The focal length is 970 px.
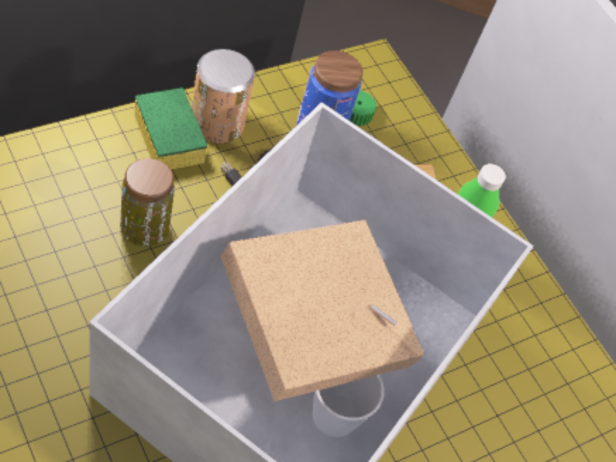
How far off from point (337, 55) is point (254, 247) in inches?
13.57

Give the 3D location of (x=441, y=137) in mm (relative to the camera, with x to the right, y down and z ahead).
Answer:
(193, -135, 1399)

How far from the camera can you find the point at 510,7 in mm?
1552

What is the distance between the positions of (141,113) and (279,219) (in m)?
0.229

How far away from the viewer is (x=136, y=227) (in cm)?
116.2

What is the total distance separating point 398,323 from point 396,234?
0.180m

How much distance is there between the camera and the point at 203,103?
4.123 feet

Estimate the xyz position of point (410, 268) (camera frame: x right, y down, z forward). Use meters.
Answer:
(0.133, 0.048, 1.251)

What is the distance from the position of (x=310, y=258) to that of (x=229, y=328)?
0.153 m

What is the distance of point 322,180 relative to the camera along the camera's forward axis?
1.247 m

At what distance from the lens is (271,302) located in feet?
3.369

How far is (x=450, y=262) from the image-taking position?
3.926 feet

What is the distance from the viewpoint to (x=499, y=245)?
44.27 inches

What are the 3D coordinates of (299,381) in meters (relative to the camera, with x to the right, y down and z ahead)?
(-0.009, 0.155, 0.991)

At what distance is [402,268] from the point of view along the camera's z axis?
125.2cm

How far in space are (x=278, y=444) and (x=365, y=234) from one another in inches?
10.23

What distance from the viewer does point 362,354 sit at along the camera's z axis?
1037 millimetres

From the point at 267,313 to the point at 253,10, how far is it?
79.5cm
